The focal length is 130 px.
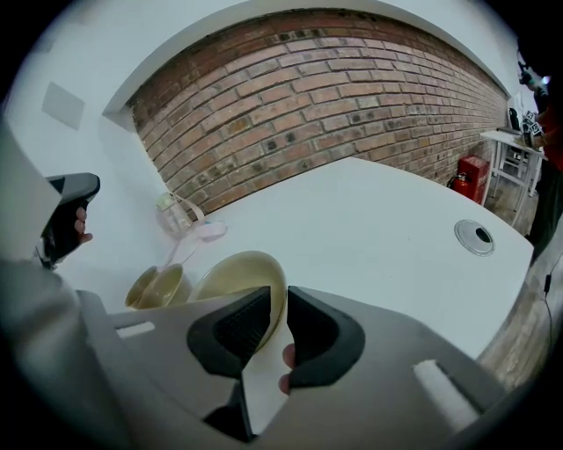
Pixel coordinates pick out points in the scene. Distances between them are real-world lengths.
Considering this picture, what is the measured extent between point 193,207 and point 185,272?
32.8 centimetres

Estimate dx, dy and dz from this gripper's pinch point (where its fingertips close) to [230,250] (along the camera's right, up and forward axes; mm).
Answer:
(-101, -8, 164)

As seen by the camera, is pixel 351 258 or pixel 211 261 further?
pixel 211 261

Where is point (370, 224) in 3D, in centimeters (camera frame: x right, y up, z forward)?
(14.2, -0.3, 18.5)

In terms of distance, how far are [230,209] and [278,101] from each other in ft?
1.472

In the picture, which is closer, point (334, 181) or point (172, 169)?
point (334, 181)

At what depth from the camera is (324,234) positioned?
0.211m

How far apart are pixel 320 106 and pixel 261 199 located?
418 mm

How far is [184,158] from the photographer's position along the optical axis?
44.9 centimetres

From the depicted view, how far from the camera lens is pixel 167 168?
1.498 feet

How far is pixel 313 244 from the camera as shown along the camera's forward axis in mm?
201

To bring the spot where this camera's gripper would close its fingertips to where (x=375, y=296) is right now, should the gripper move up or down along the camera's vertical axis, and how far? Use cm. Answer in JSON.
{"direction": "down", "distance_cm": 2.3}

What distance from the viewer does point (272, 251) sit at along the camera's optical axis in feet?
0.735

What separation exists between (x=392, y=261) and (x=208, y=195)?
637 millimetres

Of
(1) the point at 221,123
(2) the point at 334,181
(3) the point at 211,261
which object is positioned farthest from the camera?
(1) the point at 221,123

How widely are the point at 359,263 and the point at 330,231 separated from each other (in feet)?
0.244

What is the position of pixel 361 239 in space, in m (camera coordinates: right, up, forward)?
(0.116, -0.024, 0.172)

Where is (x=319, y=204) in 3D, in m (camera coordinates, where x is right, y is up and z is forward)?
(0.088, 0.041, 0.289)

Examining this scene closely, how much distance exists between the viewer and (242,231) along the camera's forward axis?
0.316 metres

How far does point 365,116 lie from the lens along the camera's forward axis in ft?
1.328

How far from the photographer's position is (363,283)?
0.126 m

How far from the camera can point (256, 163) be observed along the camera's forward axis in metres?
0.493

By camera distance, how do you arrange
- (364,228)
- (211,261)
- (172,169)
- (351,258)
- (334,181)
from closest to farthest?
(351,258), (364,228), (211,261), (334,181), (172,169)

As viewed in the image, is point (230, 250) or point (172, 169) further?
point (172, 169)

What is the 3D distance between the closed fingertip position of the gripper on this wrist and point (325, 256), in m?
0.099

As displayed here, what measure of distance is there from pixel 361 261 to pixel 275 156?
1.540ft

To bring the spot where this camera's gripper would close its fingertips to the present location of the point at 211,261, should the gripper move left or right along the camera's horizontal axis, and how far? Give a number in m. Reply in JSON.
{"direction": "left", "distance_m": 0.142}
